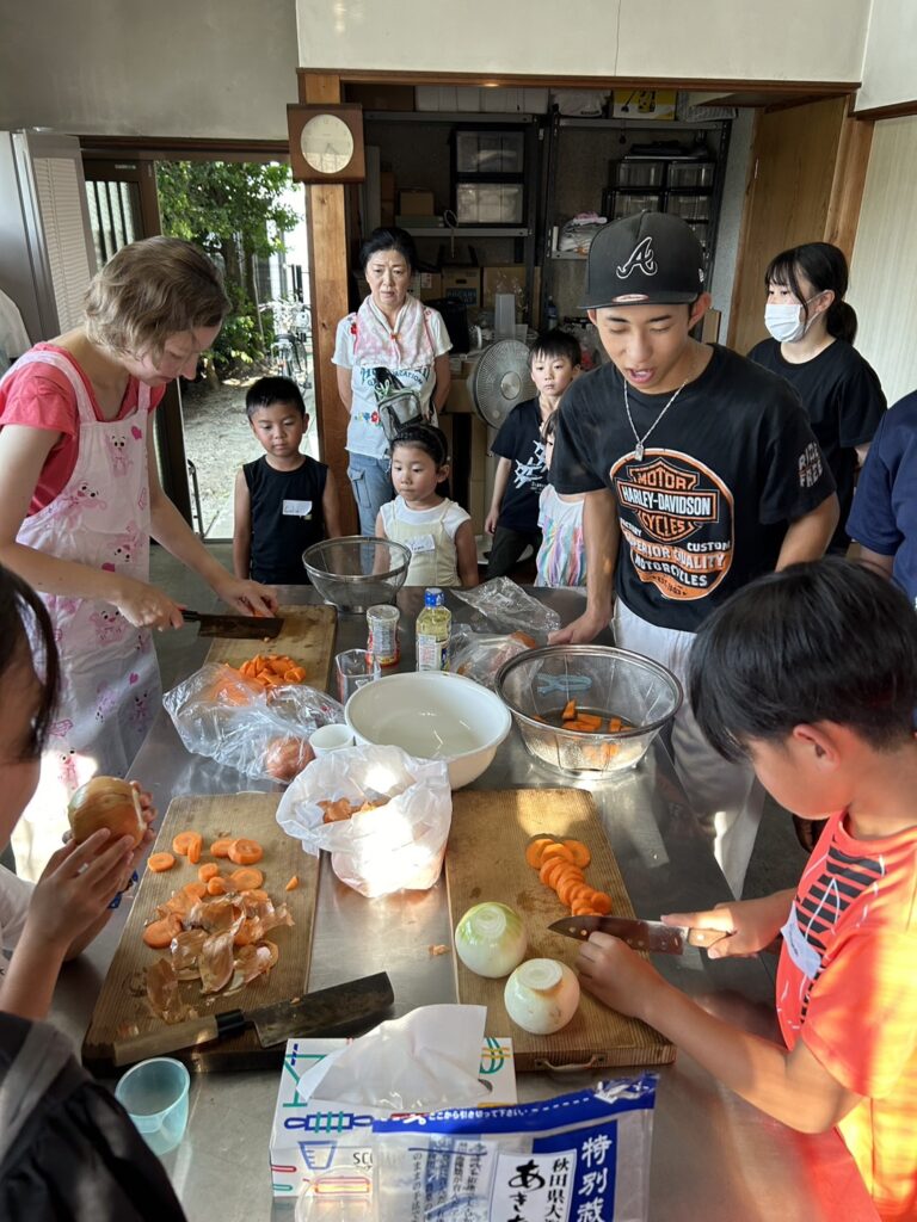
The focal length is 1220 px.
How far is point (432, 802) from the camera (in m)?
1.535
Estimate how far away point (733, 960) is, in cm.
144.8
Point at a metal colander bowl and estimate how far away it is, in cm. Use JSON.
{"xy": [592, 695], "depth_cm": 193.7}
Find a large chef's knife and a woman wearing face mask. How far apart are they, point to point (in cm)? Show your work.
Large chef's knife: at (270, 1020), depth ≈ 131.3 cm
Woman wearing face mask: at (822, 359), depth ≈ 279.2 cm
Difference in the image plane ≈ 145.6 cm
Depth difference = 279.2 - 131.3 = 147.9 cm
Straight-line distance = √(difference in the image plane² + depth difference²) = √(145.6² + 147.9²) = 207.5 cm
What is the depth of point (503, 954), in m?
1.375
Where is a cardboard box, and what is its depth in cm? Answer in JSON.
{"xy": [346, 1124], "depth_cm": 117.9}
